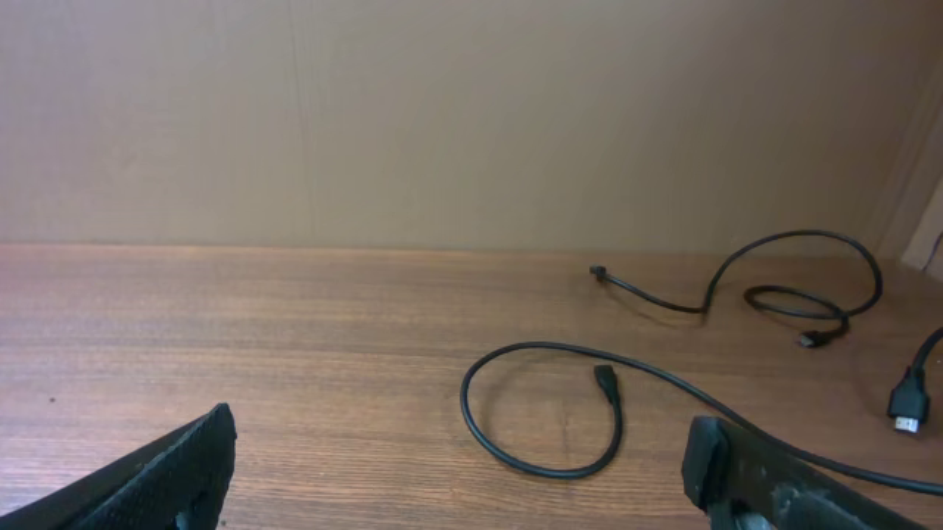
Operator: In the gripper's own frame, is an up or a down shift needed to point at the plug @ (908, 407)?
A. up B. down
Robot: B
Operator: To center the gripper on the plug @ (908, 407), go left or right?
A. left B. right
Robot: B
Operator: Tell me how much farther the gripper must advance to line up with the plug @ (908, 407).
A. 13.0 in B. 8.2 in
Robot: B
